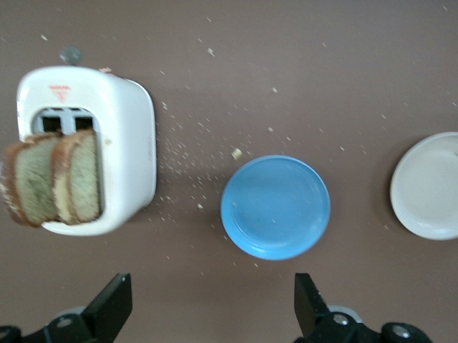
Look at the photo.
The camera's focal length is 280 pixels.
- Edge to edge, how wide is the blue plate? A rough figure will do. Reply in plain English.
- 8 inches or so.
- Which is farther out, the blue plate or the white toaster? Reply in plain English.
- That's the blue plate.
